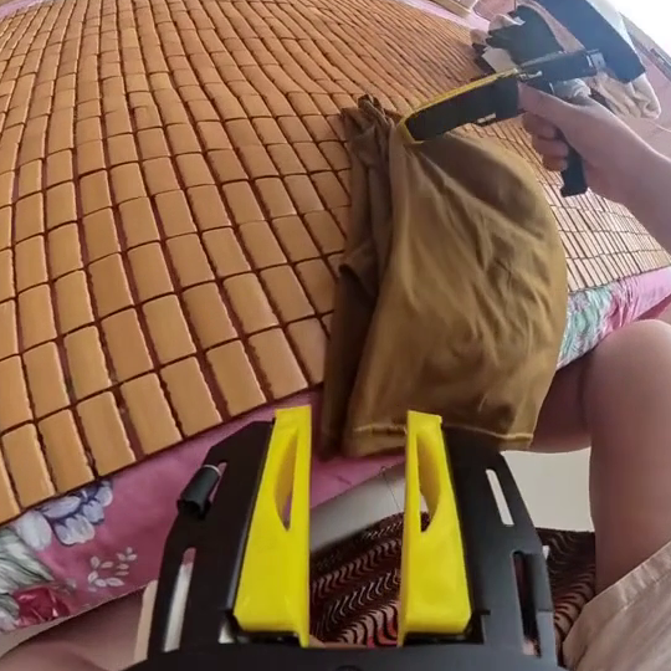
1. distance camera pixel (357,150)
I'd say 10.9 inches.
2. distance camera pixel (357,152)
I'd say 10.9 inches.
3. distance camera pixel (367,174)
I'd say 10.4 inches.
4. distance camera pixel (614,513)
I'd say 9.0 inches.
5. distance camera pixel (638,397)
I'd say 10.6 inches.
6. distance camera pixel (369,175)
I'd say 10.3 inches.
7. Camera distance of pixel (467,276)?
8.4 inches, roughly.
